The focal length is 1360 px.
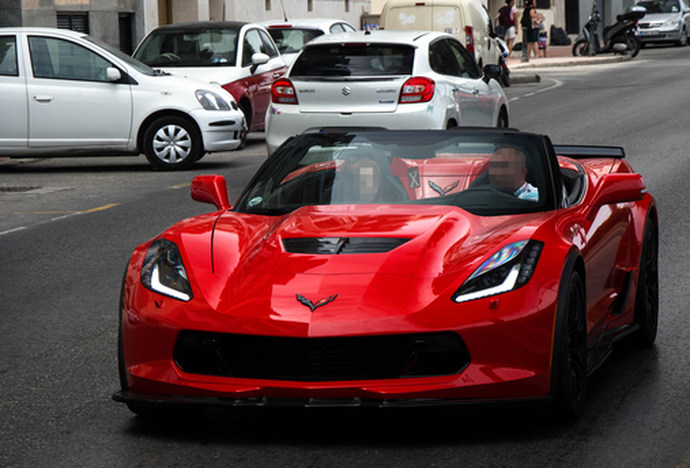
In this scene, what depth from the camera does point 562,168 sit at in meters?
6.81

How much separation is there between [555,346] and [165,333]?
1463 mm

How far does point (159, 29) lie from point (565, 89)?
41.8 ft

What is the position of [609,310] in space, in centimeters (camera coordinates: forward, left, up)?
(619, -120, -35)

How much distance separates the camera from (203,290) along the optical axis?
514cm

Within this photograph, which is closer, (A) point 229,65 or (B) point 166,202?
(B) point 166,202

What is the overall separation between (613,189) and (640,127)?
14.4 metres

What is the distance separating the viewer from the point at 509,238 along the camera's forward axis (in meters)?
5.30

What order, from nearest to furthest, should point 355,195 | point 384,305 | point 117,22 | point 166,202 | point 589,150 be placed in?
point 384,305 < point 355,195 < point 589,150 < point 166,202 < point 117,22

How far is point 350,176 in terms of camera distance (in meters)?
6.08

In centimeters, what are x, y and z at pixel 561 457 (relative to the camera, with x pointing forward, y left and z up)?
(492, -78, -81)

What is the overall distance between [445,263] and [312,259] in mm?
511

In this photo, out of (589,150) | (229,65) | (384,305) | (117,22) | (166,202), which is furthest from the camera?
(117,22)

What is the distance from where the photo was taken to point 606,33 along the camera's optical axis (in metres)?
46.5

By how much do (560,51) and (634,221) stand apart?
157 feet

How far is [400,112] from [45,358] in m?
8.24

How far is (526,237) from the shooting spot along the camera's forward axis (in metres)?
5.32

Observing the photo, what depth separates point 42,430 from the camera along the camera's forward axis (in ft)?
17.7

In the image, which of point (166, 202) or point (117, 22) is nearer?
point (166, 202)

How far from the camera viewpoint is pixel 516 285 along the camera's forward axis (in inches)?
199

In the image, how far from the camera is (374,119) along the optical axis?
14513mm

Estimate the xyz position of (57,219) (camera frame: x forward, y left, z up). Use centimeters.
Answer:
(1224, 258, 13)
